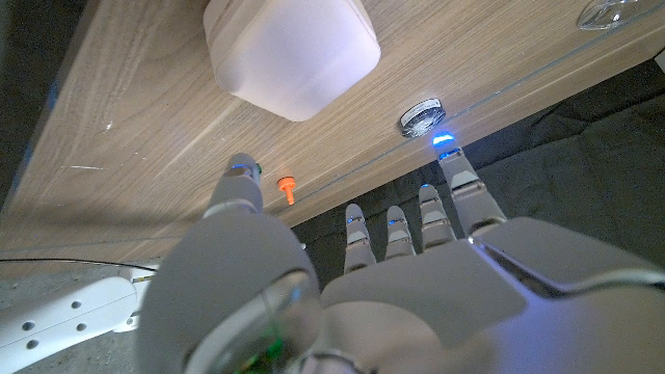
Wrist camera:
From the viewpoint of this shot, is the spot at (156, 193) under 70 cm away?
yes

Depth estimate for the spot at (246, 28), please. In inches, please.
5.3

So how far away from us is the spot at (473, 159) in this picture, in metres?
0.728

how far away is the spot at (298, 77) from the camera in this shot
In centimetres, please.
17.5

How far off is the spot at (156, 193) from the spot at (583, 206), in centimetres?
100.0

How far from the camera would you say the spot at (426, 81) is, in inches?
12.9

